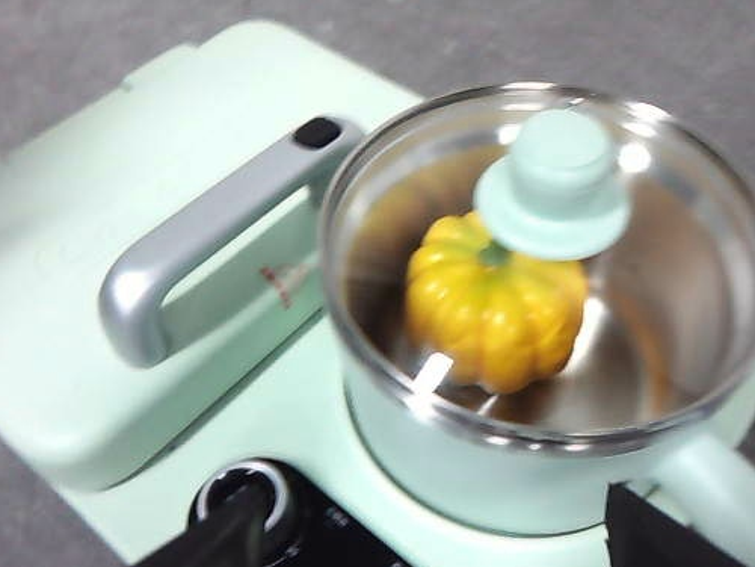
(1) how much to nudge the hand left or right for the mint-green knob
Answer in cm. Round it. Number only. Count right as positive.
Solution: 4
(2) how much to nudge the hand left or right for the chrome handle
Answer in cm. Round it. Number only. Count right as positive.
Solution: -9
(3) how much to nudge the hand left or right for the lid
Answer in cm. Round it. Number only. Count right as positive.
Solution: 5
(4) Identify whether the pumpkin is left or right of the gripper in the image.
Solution: right
(5) How far is it, along the gripper's heading, from the fingertips to the chrome handle in cm? Round it. Number only.
Solution: 16
